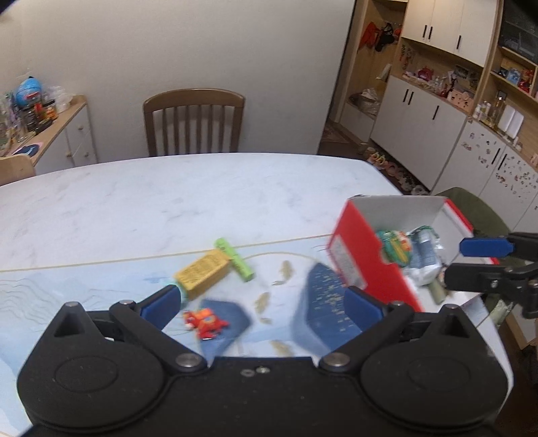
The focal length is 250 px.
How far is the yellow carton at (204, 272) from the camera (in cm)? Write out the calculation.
Physical size ≈ 4.0 cm
Edge pixels: (196, 260), (213, 284)
Size in the image = √((213 − 196)² + (284 − 260)²) = 29 px
Depth = focal length × physical size / size in the image = 250 × 4.0 / 29 = 34.5 cm
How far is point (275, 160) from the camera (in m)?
0.616
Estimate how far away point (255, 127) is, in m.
1.272
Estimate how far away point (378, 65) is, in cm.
228.4
